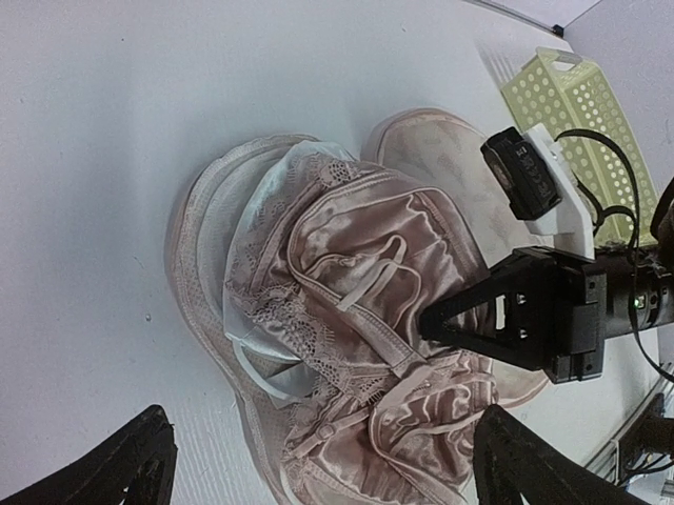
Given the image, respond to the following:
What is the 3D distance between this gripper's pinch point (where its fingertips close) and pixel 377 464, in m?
0.140

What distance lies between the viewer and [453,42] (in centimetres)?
39.3

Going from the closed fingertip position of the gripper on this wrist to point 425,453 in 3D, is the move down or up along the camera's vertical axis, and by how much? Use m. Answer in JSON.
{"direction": "down", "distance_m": 0.083}

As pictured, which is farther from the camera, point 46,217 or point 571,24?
point 571,24

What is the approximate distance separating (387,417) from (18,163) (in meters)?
0.327

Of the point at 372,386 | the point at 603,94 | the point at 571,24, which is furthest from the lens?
the point at 571,24

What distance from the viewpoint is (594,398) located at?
1.198 ft

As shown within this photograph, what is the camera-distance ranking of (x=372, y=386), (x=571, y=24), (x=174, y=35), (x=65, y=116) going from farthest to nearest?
1. (x=571, y=24)
2. (x=174, y=35)
3. (x=65, y=116)
4. (x=372, y=386)

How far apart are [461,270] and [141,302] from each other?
21.0 centimetres

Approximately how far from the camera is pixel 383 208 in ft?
0.674

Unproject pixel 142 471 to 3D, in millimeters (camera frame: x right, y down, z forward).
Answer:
(-51, 61, 76)

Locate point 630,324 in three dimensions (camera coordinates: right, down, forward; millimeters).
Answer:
(185, 47, 163)

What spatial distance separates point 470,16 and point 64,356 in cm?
61.7

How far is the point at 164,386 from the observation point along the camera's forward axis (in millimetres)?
217

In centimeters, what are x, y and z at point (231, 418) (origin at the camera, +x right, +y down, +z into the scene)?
(-6.8, 12.0, 22.7)

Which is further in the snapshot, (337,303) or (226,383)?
(226,383)

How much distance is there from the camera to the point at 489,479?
81 millimetres

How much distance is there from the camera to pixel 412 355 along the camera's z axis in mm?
204

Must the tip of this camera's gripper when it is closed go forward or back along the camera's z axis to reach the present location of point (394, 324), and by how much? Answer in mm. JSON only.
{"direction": "forward", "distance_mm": 113}

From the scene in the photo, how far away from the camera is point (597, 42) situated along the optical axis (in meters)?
0.515

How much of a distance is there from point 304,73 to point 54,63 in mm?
236

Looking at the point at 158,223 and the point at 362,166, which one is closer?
the point at 362,166

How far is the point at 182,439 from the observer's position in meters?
0.212

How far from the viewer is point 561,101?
1.088 ft

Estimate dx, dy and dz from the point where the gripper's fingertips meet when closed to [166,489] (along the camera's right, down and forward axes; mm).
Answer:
(-48, 20, -9)

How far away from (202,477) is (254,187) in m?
0.206

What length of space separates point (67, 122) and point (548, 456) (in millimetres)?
339
